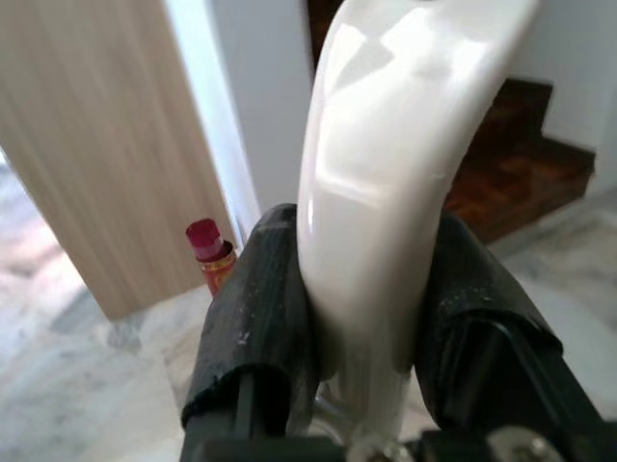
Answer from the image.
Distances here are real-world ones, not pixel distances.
- How far are point (20, 92) and point (13, 65) from each other?
- 5.3 centimetres
- What's the z-distance of point (13, 65) from the camera?
- 81.1 centimetres
- Could you estimate how far point (169, 445) is from the camera?
- 84.7 centimetres
- Tell me how far into the scene point (82, 439) sits, measured from the camera.
- 88.5 centimetres
